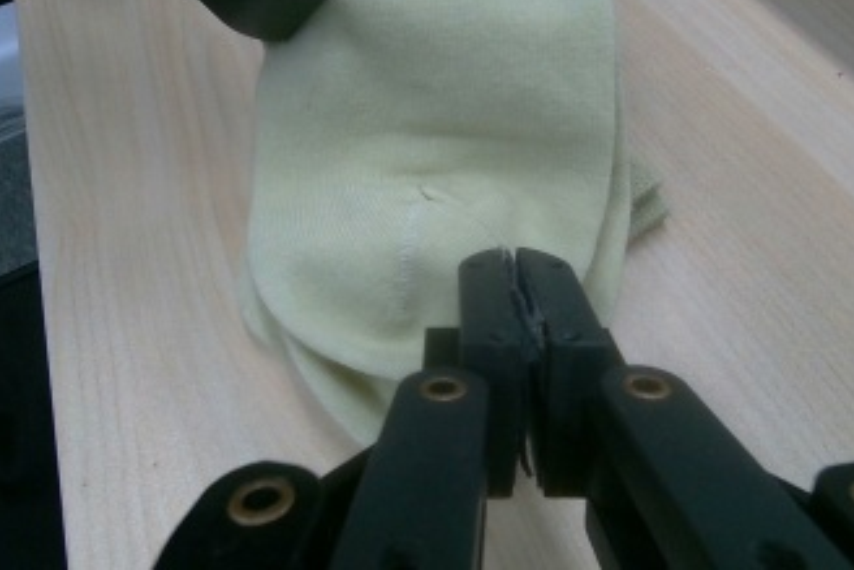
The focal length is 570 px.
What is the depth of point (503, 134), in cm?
10.1
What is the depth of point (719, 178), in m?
0.141
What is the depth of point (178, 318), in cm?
14.2
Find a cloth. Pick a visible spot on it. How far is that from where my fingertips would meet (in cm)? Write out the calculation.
Where the fingertips would meet: pixel (501, 290), depth ≈ 11.2 cm
Cloth: pixel (441, 154), depth ≈ 10.3 cm
Ahead = object depth − fingertip depth = 10.3 − 11.2 = -0.9 cm
Right of the fingertips ≈ -1.2 cm
Down from the fingertips ≈ -2.5 cm
Total distance = √(ahead² + right² + down²) = √((-0.9)² + (-1.2)² + (-2.5)²) = 2.9 cm
